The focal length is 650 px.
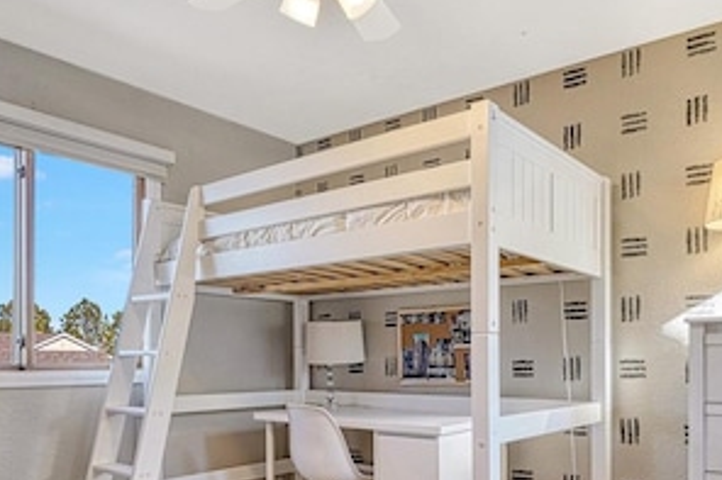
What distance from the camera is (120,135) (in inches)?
136

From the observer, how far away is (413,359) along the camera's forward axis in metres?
3.62

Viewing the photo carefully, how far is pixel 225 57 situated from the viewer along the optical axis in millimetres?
3237

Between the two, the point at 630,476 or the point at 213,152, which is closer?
the point at 630,476

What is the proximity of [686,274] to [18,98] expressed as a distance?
2972mm

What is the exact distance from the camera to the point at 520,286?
127 inches

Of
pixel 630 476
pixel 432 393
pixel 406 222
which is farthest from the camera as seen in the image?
pixel 432 393

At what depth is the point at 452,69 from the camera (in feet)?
10.8

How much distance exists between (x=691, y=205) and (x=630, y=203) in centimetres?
26

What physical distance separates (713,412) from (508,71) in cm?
192

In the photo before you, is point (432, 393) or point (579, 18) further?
point (432, 393)

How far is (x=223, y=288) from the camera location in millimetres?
3711

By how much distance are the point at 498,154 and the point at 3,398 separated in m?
2.32

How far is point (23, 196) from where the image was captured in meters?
3.13

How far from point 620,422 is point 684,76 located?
1510mm

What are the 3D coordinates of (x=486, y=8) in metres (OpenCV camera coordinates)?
(0.51, -0.89, 2.73)

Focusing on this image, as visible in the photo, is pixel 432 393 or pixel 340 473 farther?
pixel 432 393

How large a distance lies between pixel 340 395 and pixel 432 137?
7.03 feet

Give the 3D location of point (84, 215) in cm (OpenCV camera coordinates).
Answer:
(-133, -9, 341)

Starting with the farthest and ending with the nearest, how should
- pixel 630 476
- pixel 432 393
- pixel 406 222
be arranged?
pixel 432 393 > pixel 630 476 > pixel 406 222

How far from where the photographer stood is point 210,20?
292cm

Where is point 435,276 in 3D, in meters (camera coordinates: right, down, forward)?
(0.38, 0.19, 3.22)

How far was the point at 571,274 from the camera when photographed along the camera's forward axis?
2.96 meters
